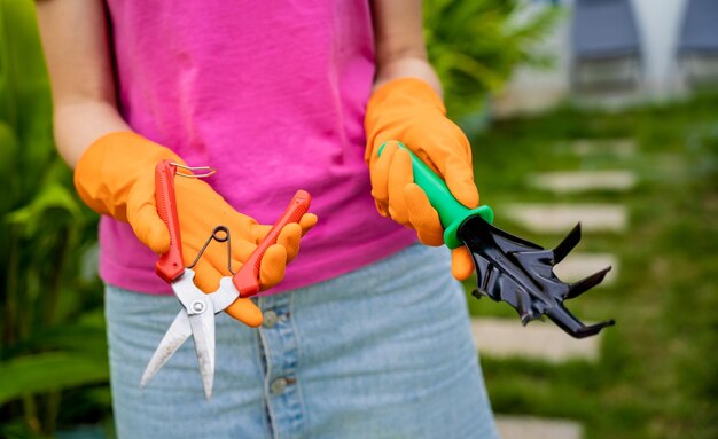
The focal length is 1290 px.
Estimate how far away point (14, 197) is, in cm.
196.7
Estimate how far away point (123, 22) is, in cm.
126.9
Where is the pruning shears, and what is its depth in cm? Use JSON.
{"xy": [190, 294], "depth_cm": 111.9}
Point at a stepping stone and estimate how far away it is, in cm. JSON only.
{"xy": [531, 340], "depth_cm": 305.0}
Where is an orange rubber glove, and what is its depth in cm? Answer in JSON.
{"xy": [196, 212], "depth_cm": 117.0}
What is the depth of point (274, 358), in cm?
126.6
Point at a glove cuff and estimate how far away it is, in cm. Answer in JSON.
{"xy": [116, 170], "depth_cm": 120.0}
